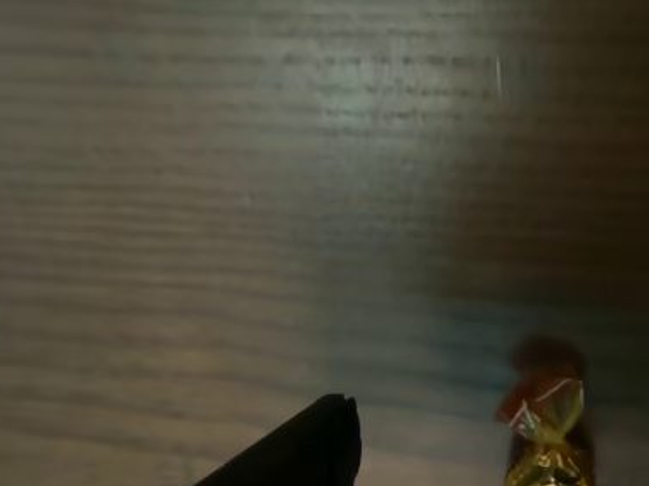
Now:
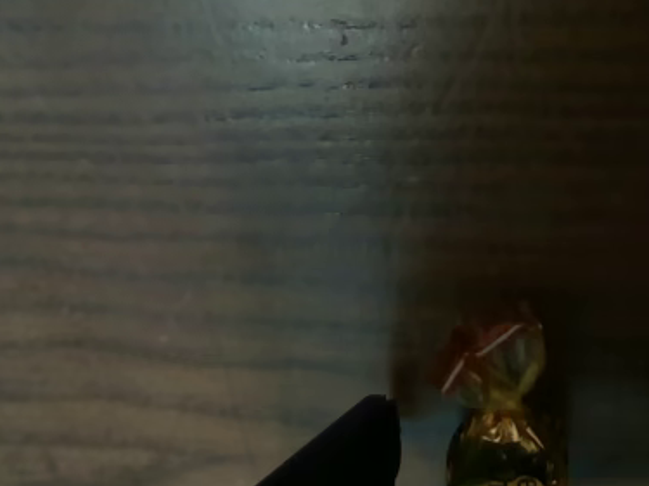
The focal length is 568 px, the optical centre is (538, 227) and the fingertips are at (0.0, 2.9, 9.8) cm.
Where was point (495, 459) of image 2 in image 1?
[545, 480]
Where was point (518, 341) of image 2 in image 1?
[565, 391]
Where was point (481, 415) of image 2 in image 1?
[534, 447]
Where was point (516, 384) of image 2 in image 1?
[561, 424]
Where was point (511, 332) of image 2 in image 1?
[561, 385]
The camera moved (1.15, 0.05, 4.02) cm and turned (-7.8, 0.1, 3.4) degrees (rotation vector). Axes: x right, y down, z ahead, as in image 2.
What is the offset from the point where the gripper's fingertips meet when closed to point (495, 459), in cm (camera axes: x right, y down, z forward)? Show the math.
In image 1: (545, 480)
Lens distortion: small
With the camera's turn undone = (545, 480) rotated by (7.8, -0.1, -3.4) degrees = (556, 391)
Disparity in y = 391 − 459 = -68 px
Pixels from centre = 391 − 227 = 164 px
Depth = (focal length × move down − pixels from centre × move ahead) ÷ disparity = (568 × 0.05 − 164 × 4.02) ÷ (-68) = (28.4 − 659.28) ÷ (-68) = -630.88 ÷ (-68) = 9.3 cm
Right of the camera = (x − centre x) × depth ÷ focal length = (495 − 538) × 9.3 ÷ 568 = -0.7 cm
Down from the camera = (y − centre y) × depth ÷ focal length = (459 − 227) × 9.3 ÷ 568 = 3.8 cm
Offset = (right, down, depth) − fingertips = (-0.7, 3.8, 9.3) − (0.0, 2.9, 9.8) = (-0.7, 0.9, -0.5) cm
Between the fingers? yes
